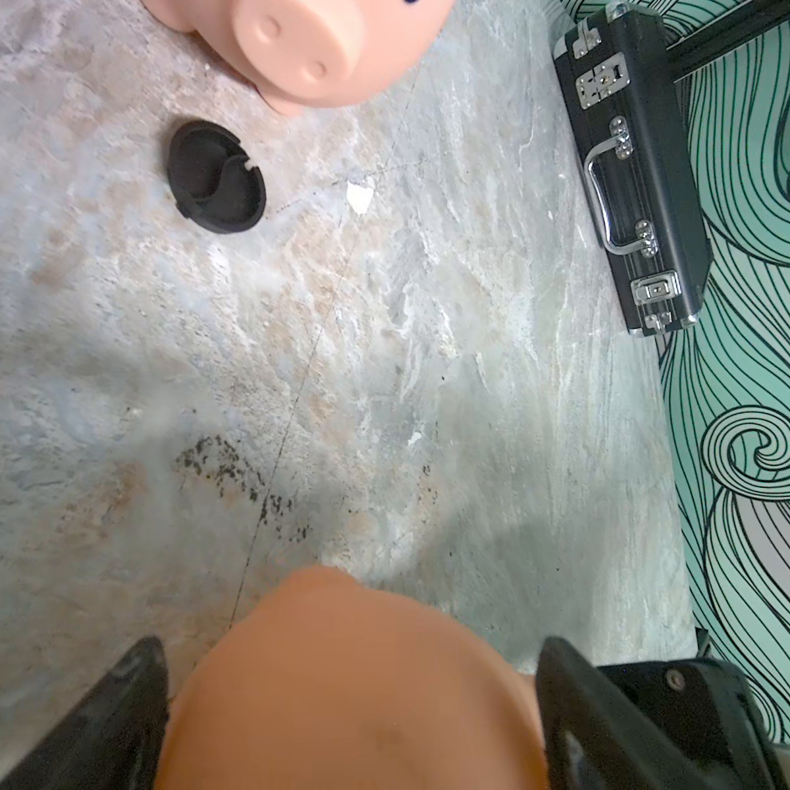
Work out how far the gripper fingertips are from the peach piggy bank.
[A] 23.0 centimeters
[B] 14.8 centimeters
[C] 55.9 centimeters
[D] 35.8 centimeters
B
